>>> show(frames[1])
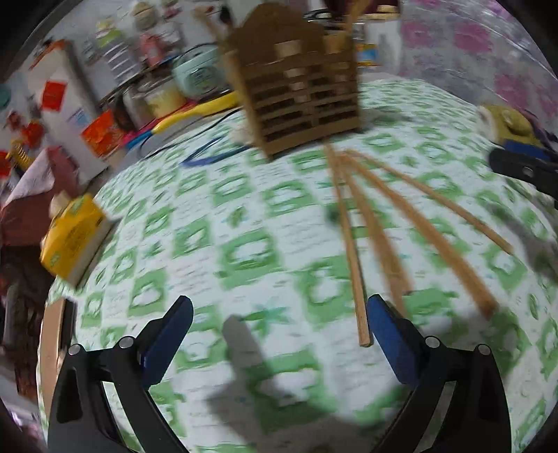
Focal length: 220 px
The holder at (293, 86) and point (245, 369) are 0.25 meters apart.
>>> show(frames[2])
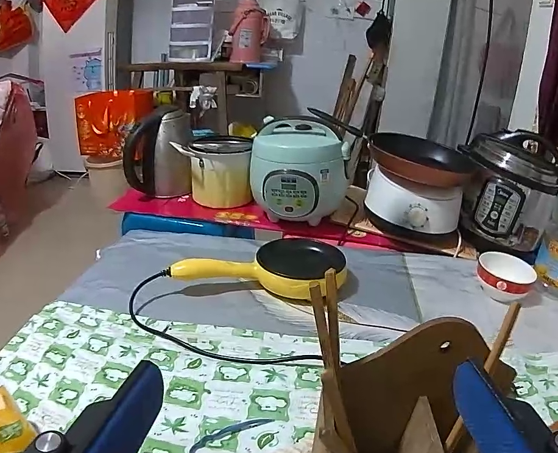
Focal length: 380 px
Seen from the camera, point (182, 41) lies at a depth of 1.80 meters.
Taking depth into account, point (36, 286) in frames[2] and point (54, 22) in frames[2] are 1.65 meters apart.
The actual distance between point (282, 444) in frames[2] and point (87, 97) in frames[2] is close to 1.91 meters.
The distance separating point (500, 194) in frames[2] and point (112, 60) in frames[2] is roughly 2.16 meters.
